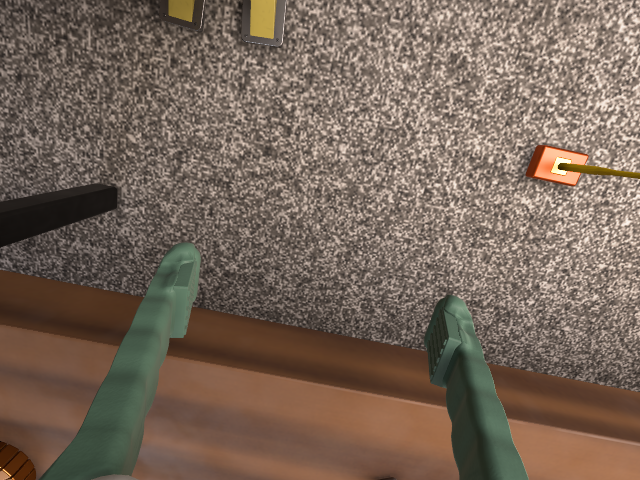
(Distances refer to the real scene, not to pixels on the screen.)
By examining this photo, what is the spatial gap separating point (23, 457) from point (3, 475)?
12 millimetres

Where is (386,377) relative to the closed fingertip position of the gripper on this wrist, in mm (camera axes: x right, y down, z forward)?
(47, 65, 47)

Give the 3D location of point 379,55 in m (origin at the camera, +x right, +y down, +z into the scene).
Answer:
(0.155, -0.480, 0.835)

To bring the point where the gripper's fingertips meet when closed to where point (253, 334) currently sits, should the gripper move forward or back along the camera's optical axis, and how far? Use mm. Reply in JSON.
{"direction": "forward", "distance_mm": 62}

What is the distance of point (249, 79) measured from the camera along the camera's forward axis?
0.860m

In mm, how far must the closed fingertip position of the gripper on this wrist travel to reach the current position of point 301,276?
863

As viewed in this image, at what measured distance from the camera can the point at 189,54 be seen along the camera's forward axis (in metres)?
0.846

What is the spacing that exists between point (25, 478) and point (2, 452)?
2.5cm

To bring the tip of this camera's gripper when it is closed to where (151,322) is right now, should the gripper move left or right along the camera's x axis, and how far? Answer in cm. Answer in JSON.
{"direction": "left", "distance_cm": 5.6}

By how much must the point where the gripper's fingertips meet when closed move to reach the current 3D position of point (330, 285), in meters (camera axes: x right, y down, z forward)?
(0.036, 0.117, 0.863)

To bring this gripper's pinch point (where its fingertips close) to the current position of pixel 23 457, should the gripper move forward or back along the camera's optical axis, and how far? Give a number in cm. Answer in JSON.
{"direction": "forward", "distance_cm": 5.0}

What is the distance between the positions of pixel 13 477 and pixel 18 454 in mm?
13

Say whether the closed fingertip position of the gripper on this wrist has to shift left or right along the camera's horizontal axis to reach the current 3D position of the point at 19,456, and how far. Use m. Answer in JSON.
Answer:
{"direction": "left", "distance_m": 0.207}

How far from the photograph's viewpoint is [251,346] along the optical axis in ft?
0.731

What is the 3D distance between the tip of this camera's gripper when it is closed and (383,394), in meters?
0.086

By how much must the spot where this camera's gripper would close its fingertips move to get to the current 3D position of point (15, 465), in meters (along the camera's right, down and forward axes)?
(-0.206, 0.124, 0.045)

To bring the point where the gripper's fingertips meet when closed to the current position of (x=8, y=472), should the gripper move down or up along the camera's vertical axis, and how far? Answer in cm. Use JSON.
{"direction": "down", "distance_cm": 12.5}

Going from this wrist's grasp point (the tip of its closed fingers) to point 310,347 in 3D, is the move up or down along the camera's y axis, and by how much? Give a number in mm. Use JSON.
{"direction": "down", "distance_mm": 49}

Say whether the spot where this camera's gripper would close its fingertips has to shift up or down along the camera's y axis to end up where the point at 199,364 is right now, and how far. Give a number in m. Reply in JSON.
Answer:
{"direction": "down", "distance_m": 0.047}

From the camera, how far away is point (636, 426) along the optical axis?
22.5 centimetres
